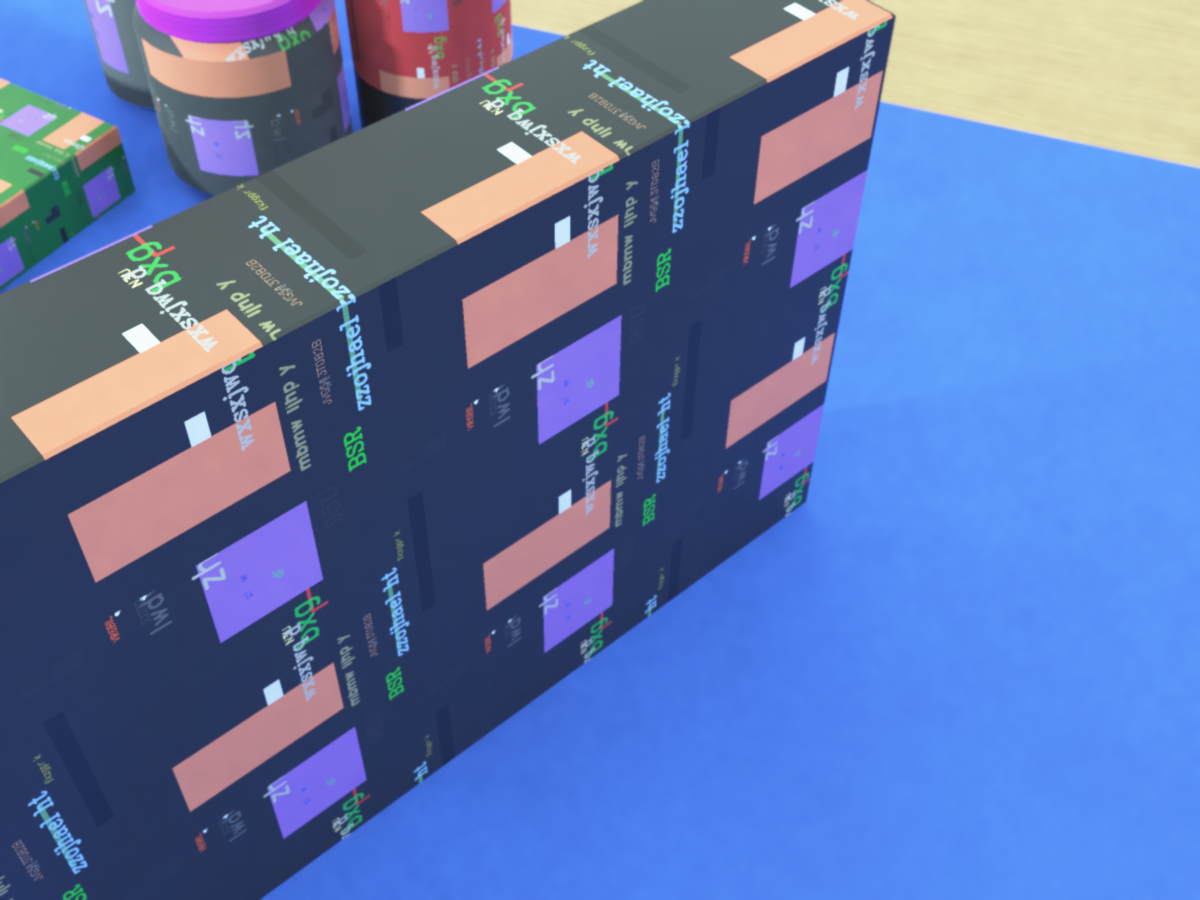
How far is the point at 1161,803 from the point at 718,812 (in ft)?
0.47

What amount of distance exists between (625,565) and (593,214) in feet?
0.50

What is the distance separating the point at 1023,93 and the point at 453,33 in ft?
5.07

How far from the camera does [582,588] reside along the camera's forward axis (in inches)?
17.89

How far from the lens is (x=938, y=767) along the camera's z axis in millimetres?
462

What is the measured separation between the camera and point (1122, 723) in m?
0.47

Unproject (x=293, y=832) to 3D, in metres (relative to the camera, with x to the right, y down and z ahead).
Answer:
(-0.091, 0.113, 0.419)

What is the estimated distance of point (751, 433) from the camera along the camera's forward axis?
18.63 inches

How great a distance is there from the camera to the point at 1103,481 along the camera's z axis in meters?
0.55

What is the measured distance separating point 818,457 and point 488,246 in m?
0.26

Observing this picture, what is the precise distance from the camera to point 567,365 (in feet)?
1.23

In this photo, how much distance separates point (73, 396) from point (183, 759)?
11.8 cm

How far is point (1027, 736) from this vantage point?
1.544 ft

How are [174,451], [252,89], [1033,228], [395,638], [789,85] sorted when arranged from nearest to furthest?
[174,451] < [789,85] < [395,638] < [252,89] < [1033,228]

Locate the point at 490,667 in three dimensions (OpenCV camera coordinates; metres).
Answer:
(-0.034, 0.068, 0.443)

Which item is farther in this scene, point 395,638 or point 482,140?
point 395,638

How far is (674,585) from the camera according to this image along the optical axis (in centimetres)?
50.1

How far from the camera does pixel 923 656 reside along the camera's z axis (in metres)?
0.49

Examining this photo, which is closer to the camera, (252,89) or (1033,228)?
(252,89)

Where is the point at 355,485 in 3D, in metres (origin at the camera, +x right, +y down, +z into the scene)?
(-0.059, 0.009, 0.343)

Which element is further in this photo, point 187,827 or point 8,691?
point 187,827

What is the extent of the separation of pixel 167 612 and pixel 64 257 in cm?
36.0

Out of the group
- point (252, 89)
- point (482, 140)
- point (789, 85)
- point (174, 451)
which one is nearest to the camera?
point (174, 451)
